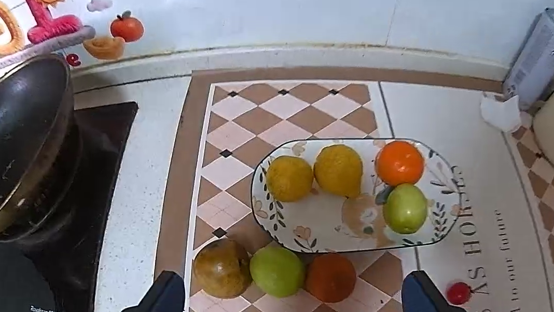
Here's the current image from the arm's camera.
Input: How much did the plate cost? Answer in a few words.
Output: Can't tell from the photo.
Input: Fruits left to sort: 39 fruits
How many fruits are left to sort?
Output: There are 39 fruits left to sort.
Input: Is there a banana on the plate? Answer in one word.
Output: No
Input: Tell me how far into the scene the brown pear seen at column 222, row 267 sits, measured from the camera. Give it in centimetres. Just the number.
Output: 31.7
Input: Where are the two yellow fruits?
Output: The two yellow fruits are on the oval plate.
